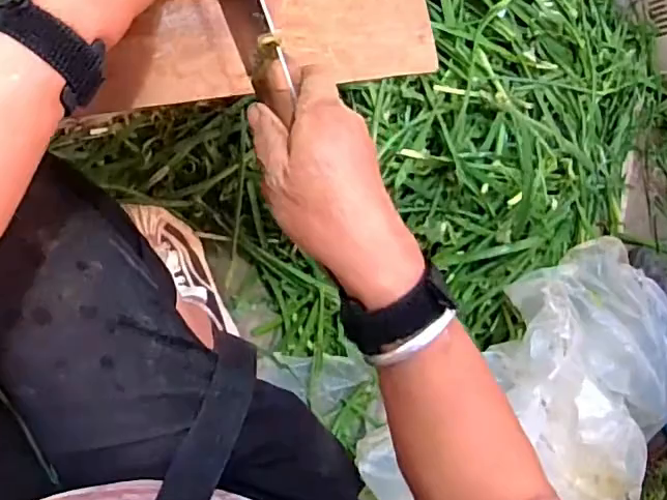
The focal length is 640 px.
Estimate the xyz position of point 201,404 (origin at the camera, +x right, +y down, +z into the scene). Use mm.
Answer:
(-79, 100, 393)

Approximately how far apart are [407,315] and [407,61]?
21.0 centimetres

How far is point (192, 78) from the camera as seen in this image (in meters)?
0.40

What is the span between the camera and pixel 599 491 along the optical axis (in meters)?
0.70

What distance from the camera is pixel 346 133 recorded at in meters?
0.33

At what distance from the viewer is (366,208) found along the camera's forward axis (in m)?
0.33

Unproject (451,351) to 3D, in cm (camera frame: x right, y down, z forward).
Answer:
(6.5, 5.5, 33.7)

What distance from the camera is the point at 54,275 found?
1.170 feet

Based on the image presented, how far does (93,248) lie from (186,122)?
36.6 cm

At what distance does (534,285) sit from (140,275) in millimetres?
564

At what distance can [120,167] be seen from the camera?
724 mm

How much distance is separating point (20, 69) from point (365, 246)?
186mm

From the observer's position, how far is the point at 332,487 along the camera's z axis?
1.437 feet

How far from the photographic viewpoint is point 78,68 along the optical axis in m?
0.26

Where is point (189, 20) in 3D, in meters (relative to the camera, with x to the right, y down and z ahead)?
(-0.092, -0.152, 0.395)

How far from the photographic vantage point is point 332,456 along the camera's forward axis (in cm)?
45.9

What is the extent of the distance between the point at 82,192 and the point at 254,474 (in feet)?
0.74
